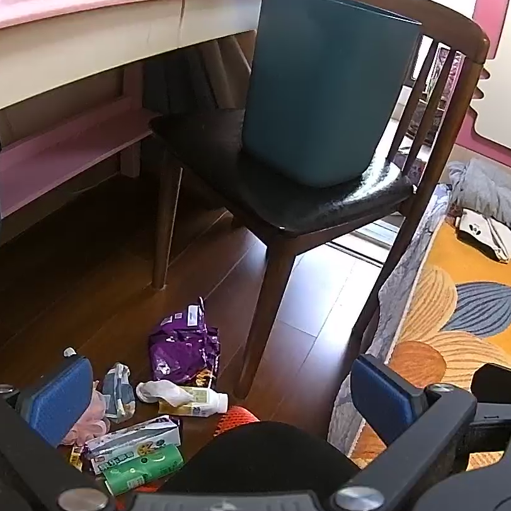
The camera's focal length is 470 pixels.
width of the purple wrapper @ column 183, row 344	14.5cm.
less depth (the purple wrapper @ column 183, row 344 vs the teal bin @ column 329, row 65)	The teal bin.
